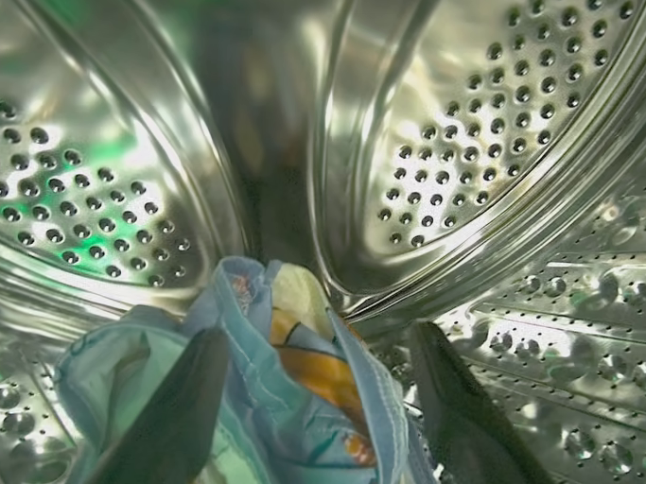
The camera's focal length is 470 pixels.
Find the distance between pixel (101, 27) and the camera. ~23.4 cm
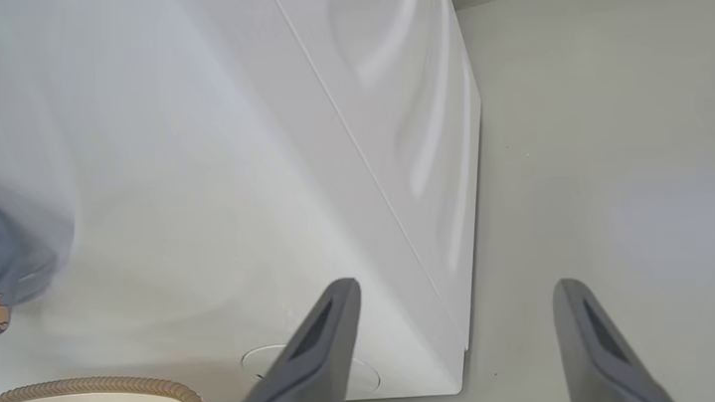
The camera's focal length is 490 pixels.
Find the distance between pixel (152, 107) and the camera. ~19.9 cm
